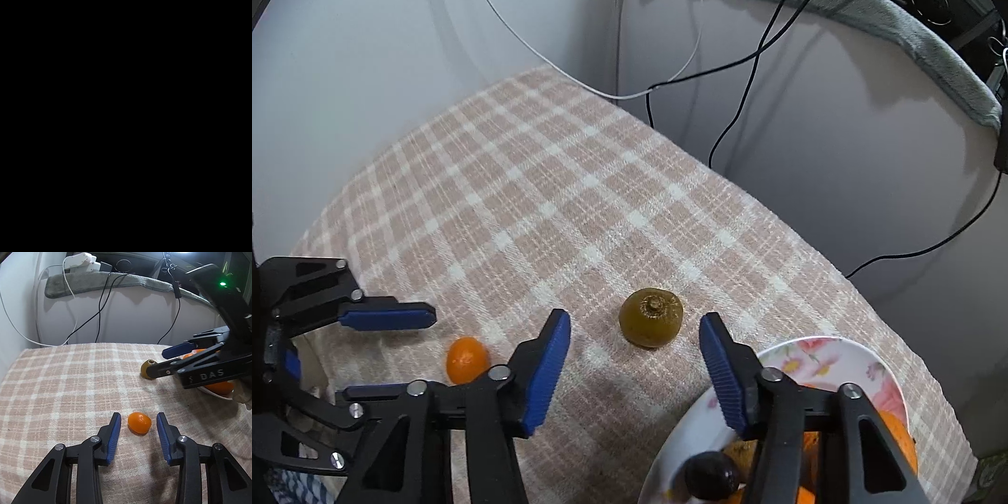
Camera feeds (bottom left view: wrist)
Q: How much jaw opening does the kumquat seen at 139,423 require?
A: about 2.8 cm
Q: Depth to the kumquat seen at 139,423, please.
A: about 13.1 cm
